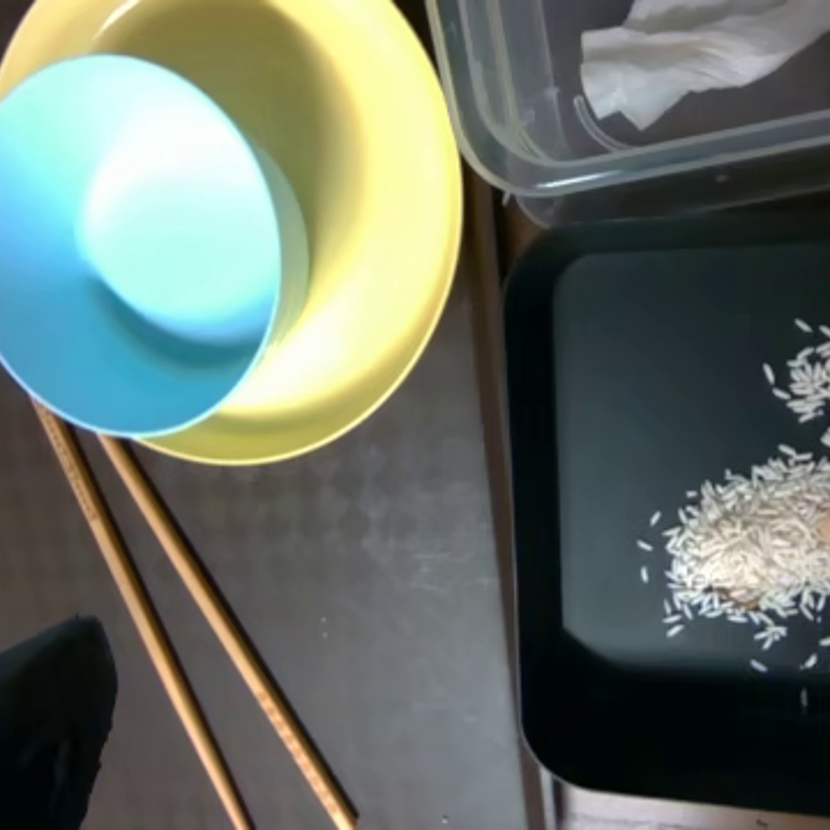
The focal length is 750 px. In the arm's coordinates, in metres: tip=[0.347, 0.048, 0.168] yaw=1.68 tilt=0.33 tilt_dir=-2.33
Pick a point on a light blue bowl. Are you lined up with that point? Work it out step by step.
Light blue bowl: at (134, 254)
Going straight down, the gripper lands at: (584, 425)
Gap right in the image ≈ -0.174 m
Gap up in the image ≈ 0.060 m
Image right, in the arm's axes = (cos(yaw), sin(yaw)) = (cos(1.68), sin(1.68)) = (-0.109, 0.994)
Image up, in the arm's axes = (-sin(yaw), cos(yaw)) = (-0.994, -0.109)
Move = gap right × image right + gap up × image up = -0.174 × (-0.109, 0.994) + 0.060 × (-0.994, -0.109) = (-0.041, -0.179) m
New position = tip + move = (0.347, 0.048) + (-0.041, -0.179) = (0.306, -0.131) m
Distance to move = √((-0.041)² + (-0.179)²) = 0.184 m
Lined up (within 0.02 m)? 0.184 ≥ 0.02, so no
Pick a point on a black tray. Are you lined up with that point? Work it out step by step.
Black tray: at (651, 303)
Going straight down, the gripper lands at: (584, 425)
Gap right in the image ≈ 0.021 m
Gap up in the image ≈ 0.043 m
Image right, in the arm's axes = (cos(yaw), sin(yaw)) = (cos(1.68), sin(1.68)) = (-0.109, 0.994)
Image up, in the arm's axes = (-sin(yaw), cos(yaw)) = (-0.994, -0.109)
Move = gap right × image right + gap up × image up = 0.021 × (-0.109, 0.994) + 0.043 × (-0.994, -0.109) = (-0.045, 0.016) m
New position = tip + move = (0.347, 0.048) + (-0.045, 0.016) = (0.302, 0.064) m
Distance to move = √((-0.045)² + 0.016²) = 0.048 m
Lined up (within 0.02 m)? 0.048 ≥ 0.02, so no
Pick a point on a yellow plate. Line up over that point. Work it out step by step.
Yellow plate: at (312, 68)
Going straight down, the gripper lands at: (584, 425)
Gap right in the image ≈ -0.097 m
Gap up in the image ≈ 0.123 m
Image right, in the arm's axes = (cos(yaw), sin(yaw)) = (cos(1.68), sin(1.68)) = (-0.109, 0.994)
Image up, in the arm's axes = (-sin(yaw), cos(yaw)) = (-0.994, -0.109)
Move = gap right × image right + gap up × image up = -0.097 × (-0.109, 0.994) + 0.123 × (-0.994, -0.109) = (-0.112, -0.110) m
New position = tip + move = (0.347, 0.048) + (-0.112, -0.110) = (0.235, -0.062) m
Distance to move = √((-0.112)² + (-0.110)²) = 0.157 m
Already lined up (within 0.02 m)? 0.157 ≥ 0.02, so no
